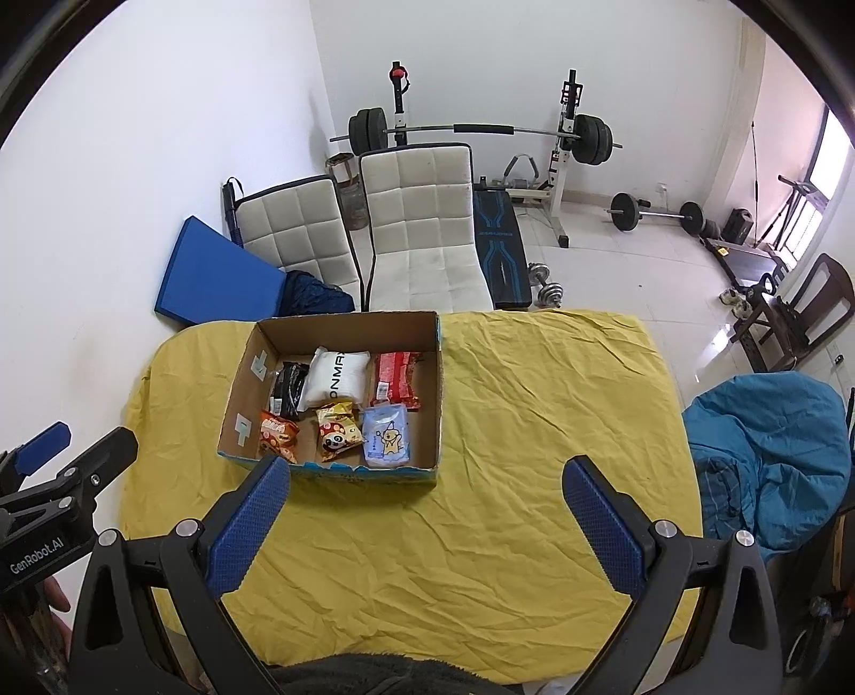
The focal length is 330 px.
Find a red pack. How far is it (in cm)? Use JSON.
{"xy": [393, 375], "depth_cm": 53.9}
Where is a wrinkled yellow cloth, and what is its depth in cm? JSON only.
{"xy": [479, 573], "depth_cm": 39.8}
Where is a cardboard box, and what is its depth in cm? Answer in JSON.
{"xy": [292, 339], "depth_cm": 57.0}
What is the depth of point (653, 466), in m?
0.449
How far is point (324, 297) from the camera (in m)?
1.049
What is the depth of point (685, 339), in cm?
143.3
